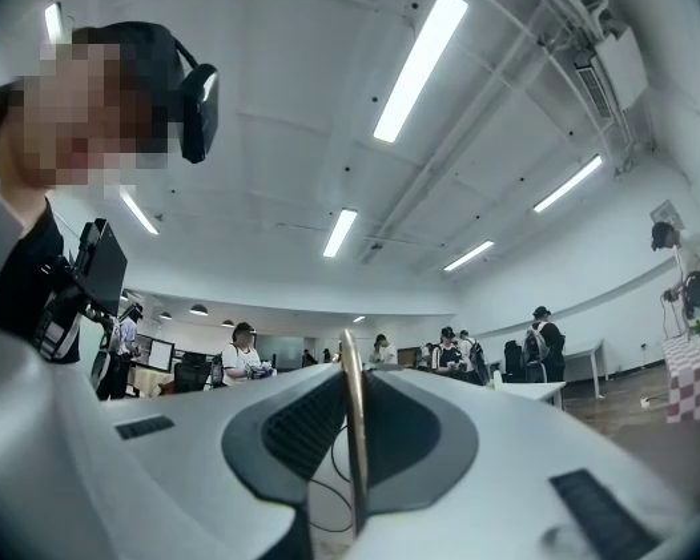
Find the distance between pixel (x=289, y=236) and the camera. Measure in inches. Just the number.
161.3
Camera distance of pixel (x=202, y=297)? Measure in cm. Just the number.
347.2
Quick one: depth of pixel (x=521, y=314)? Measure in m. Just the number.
3.448
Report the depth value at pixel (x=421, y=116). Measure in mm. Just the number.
1763
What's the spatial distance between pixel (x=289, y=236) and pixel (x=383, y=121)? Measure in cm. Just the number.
328.1
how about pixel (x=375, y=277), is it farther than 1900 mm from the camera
Yes
